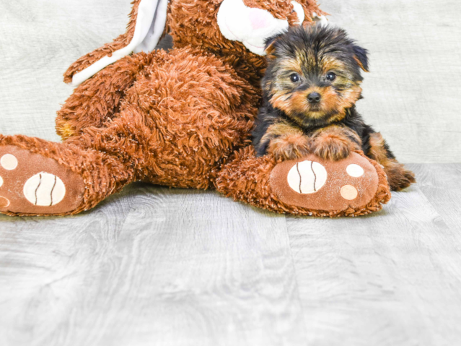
How far away does the brown plush bunny sit from the point where this was shot in centimetres?
91.1 centimeters

is the spot at pixel <431, 111> more distant from the lens than the yorkshire terrier puppy at <318, 101>
Yes

Find the distance between the spot at pixel <126, 269> and the camera. Use centimetres.
76.3 centimeters

How far do you reckon the yorkshire terrier puppy at <318, 101> is from the brown plush bunny at <175, 106> in centimetres?
14.8 centimeters

Now find how far the spot at pixel <307, 150> is from the spot at pixel <431, 111>. Use centimetres.
30.1 centimeters

What is the distance between the camera and the spot at pixel <45, 190> in centimetres?
84.1 centimeters

In this picture, how far from the camera is the spot at pixel <307, 150> in centimetres?
86.8 centimeters

Tell me the distance between the spot at pixel <45, 190> and the spot at pixel <126, 269>. Use centimetres.
12.9 centimeters

